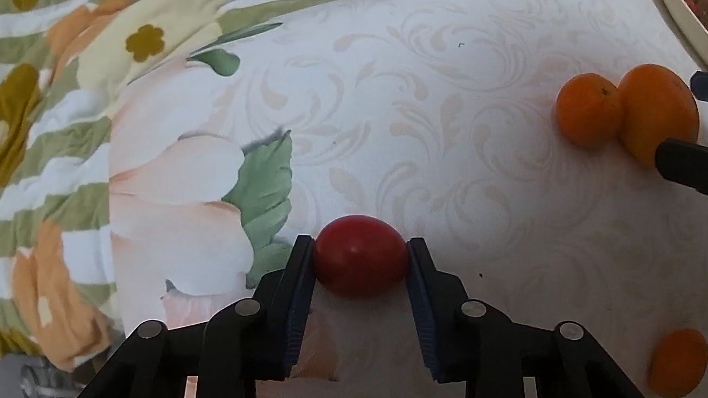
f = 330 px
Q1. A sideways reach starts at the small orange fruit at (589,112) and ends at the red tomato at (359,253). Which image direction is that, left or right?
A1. left

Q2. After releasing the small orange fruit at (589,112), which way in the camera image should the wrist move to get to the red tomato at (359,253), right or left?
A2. left

